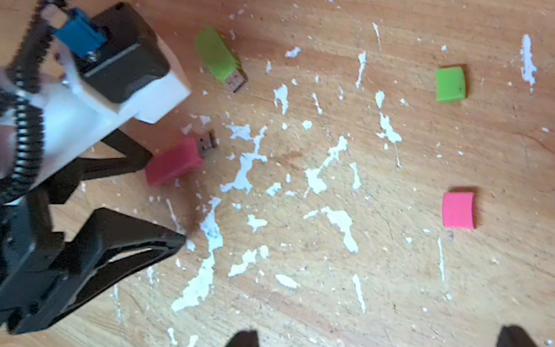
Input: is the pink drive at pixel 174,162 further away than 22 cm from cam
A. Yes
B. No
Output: A
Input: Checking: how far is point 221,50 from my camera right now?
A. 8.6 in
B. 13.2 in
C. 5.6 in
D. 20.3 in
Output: B
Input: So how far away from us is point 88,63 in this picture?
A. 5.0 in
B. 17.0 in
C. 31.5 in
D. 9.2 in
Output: D
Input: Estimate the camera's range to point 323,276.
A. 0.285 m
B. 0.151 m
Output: A
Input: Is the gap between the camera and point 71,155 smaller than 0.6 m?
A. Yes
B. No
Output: A
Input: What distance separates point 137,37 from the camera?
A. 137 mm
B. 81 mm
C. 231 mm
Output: C
